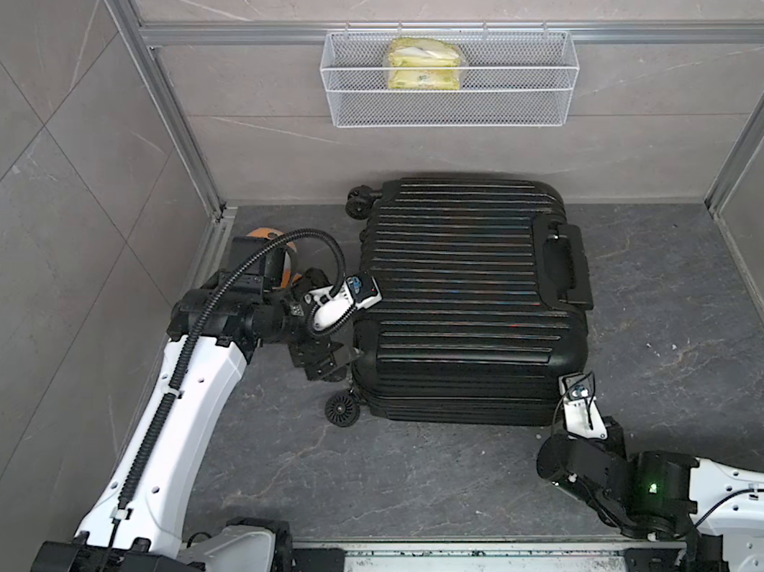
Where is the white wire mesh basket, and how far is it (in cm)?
(398, 79), 88.1 cm
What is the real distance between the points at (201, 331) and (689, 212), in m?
1.11
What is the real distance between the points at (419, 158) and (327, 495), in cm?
69.8
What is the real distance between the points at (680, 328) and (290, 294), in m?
0.75
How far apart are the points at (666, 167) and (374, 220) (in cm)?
70.4
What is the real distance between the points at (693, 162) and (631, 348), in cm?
48.1
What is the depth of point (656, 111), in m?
1.07
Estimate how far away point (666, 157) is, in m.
1.17
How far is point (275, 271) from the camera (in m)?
0.60
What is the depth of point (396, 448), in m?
0.88
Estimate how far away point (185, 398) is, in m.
0.46
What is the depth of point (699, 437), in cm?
88.8
